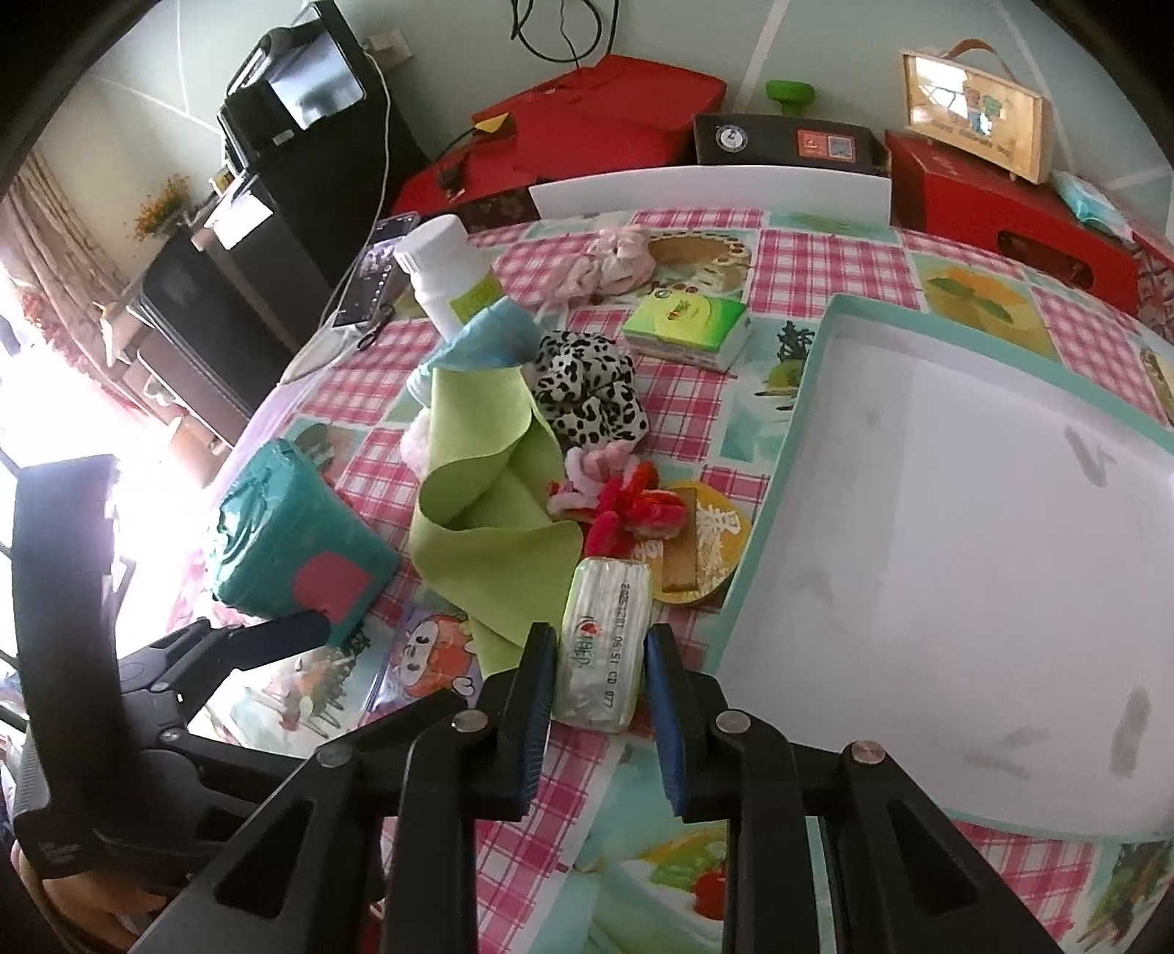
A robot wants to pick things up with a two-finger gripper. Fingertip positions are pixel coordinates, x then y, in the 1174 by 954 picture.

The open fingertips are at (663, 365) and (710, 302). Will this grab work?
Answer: Yes

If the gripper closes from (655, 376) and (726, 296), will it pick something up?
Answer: Yes

